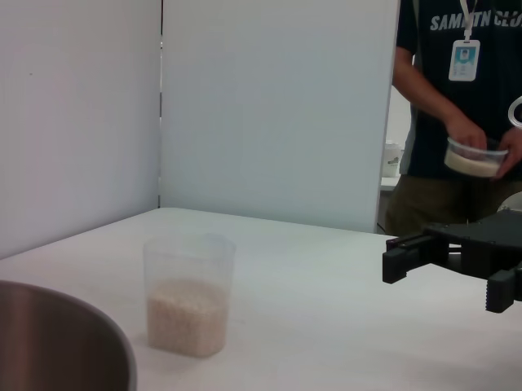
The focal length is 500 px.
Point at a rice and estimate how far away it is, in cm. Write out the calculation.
Location: (188, 315)
Edges: (148, 315), (227, 321)
Apparent size = sqrt((227 - 148)^2 + (321 - 315)^2) = 79 px
Actual size ≈ 6.0 cm
Distance from the camera = focal length * actual size / apparent size = 500 * 6.0 / 79 = 38.0 cm
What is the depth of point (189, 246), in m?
0.40
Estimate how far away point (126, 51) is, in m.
0.78
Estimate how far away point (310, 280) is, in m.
0.55
